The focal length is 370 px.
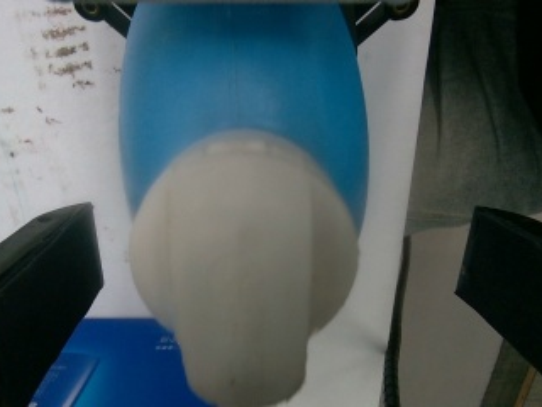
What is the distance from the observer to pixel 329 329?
12.85 inches

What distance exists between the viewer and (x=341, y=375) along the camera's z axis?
34.7 centimetres

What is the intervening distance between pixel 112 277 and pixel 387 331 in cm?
24.1

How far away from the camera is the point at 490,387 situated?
4.410 ft

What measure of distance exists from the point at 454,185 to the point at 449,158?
3.0 centimetres

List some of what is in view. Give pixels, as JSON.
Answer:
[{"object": "white cap", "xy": [244, 272]}]

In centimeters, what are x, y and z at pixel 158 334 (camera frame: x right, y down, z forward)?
(-9.2, 10.7, 29.4)

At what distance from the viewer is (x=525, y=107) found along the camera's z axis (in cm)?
37.4

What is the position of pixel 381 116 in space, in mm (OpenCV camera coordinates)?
(76, -60, 261)

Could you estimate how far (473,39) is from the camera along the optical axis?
37.3 cm

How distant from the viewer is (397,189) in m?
0.28

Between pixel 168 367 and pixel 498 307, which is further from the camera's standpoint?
pixel 168 367

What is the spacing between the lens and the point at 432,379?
131.5cm

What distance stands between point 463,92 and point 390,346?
0.26m

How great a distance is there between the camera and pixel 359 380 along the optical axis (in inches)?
13.80

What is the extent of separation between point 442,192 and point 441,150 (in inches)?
1.81

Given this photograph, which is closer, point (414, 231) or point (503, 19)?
point (503, 19)

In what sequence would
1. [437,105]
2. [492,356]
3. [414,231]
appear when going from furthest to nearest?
[492,356] > [414,231] > [437,105]
